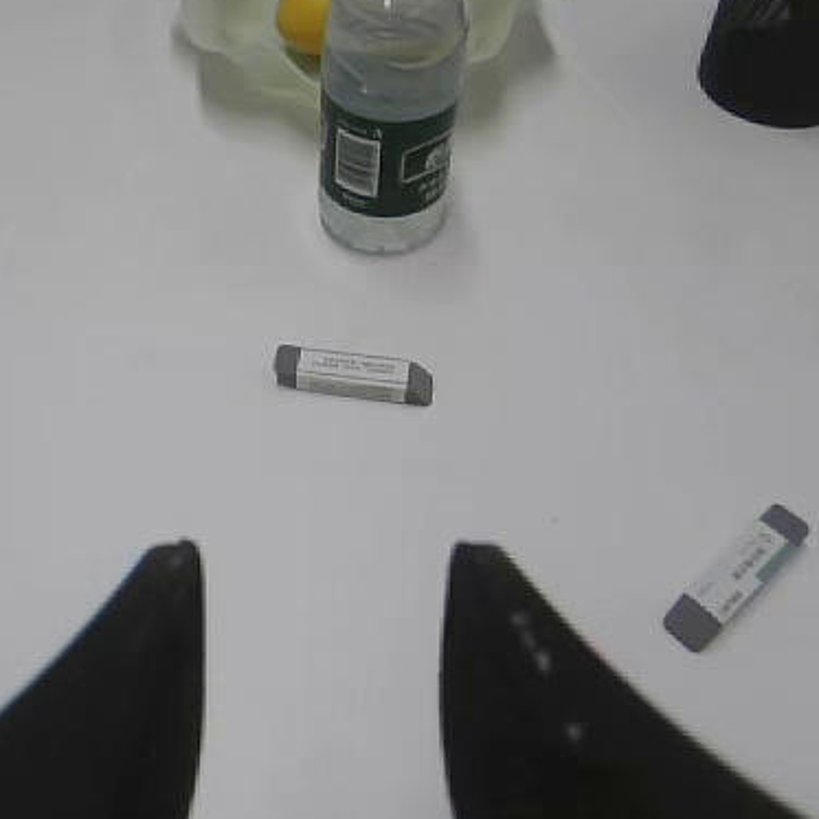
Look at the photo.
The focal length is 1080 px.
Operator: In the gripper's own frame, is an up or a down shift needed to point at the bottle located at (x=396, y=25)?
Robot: up
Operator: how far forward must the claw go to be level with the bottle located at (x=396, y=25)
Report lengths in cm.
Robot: approx. 33 centimeters
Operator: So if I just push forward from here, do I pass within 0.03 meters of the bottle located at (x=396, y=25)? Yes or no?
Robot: no
